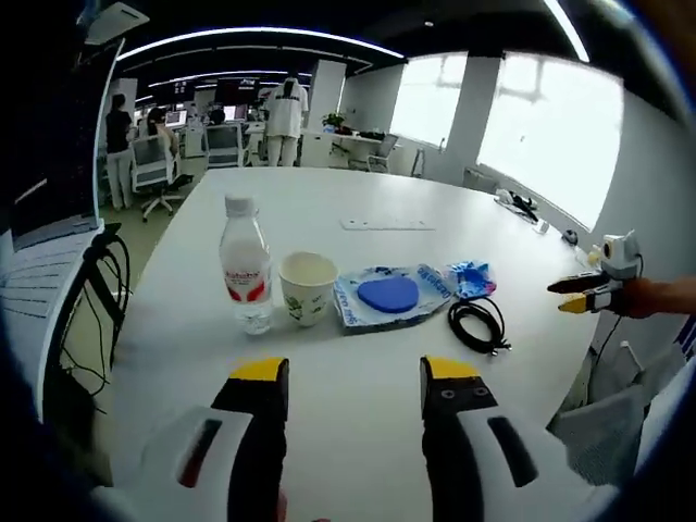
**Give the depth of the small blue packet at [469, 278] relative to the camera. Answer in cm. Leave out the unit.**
44.9

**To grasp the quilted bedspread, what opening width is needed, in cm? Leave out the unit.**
Not in the image.

